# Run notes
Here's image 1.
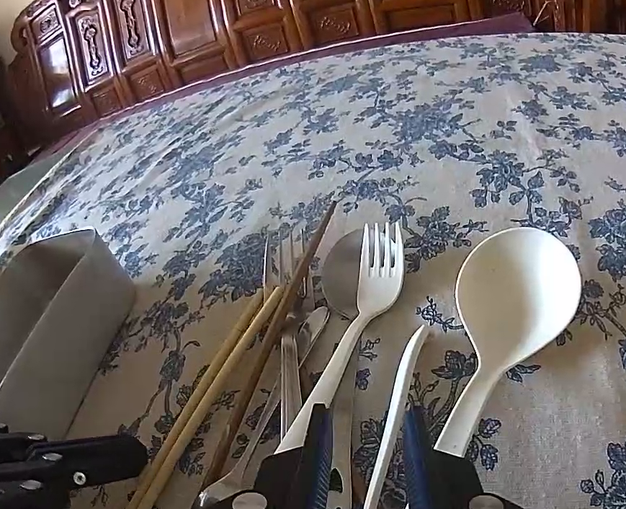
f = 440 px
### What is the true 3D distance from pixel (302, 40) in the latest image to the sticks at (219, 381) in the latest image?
1233 mm

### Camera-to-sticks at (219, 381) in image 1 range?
209 mm

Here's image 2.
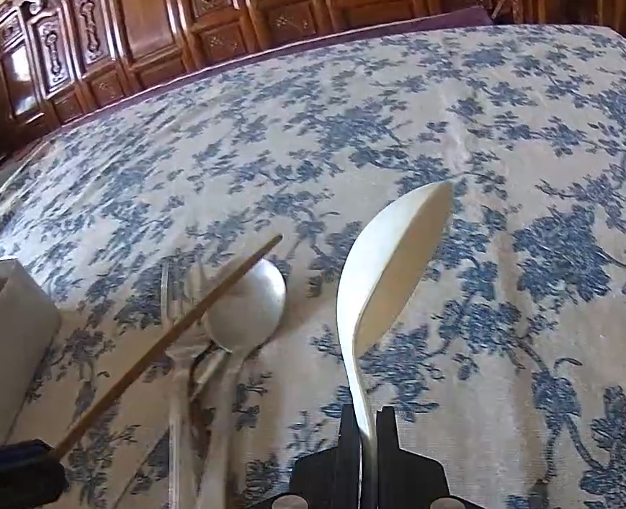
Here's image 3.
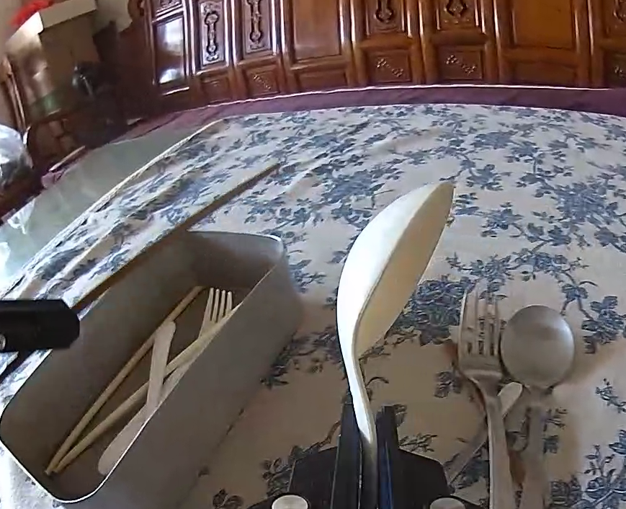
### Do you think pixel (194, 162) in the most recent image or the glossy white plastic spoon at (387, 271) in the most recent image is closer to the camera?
the glossy white plastic spoon at (387, 271) in the most recent image

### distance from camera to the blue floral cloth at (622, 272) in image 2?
172 mm

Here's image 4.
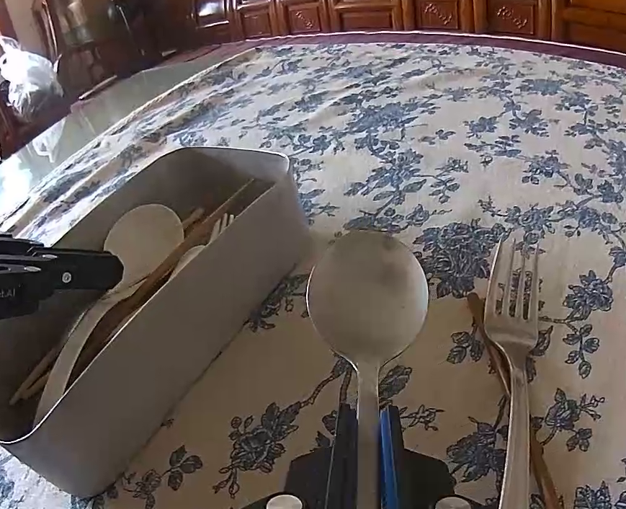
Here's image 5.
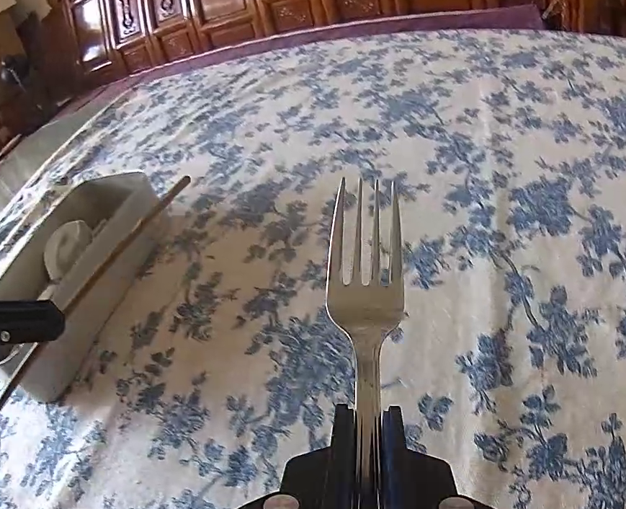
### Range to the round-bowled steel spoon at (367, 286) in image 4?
155 mm

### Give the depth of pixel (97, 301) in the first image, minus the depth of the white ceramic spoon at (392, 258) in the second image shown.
143 mm

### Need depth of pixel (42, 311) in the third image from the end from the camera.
159 mm

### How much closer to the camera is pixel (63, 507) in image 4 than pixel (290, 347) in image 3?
119 mm

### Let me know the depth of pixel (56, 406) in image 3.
253 mm

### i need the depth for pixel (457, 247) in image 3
330 mm

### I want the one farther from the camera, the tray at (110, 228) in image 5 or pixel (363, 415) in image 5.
the tray at (110, 228) in image 5

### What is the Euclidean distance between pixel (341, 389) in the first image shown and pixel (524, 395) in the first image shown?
78 mm

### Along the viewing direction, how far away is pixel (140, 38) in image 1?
1374 mm

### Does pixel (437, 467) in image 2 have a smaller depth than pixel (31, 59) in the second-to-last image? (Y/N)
Y

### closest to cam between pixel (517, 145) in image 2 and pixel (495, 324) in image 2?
pixel (495, 324) in image 2

